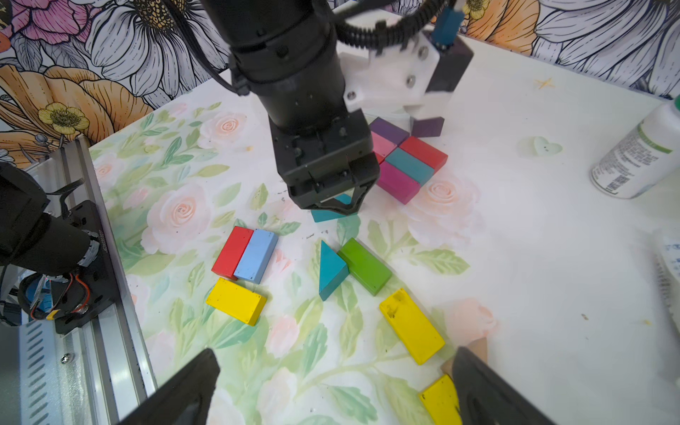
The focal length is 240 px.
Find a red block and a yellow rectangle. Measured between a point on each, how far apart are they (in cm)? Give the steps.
Red block: pixel (231, 253), depth ≈ 28.5 cm
Yellow rectangle: pixel (234, 301), depth ≈ 25.9 cm
Offset across the image ≈ 4.8 cm
Depth offset = 28.5 − 25.9 = 2.6 cm
Distance = √(offset across the image² + depth offset²) = √(4.8² + 2.6²) = 5.5 cm
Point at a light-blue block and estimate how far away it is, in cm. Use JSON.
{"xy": [255, 255], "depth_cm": 28.0}
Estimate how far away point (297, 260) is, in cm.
28.6
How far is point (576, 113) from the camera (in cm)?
33.7
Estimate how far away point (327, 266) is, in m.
0.247
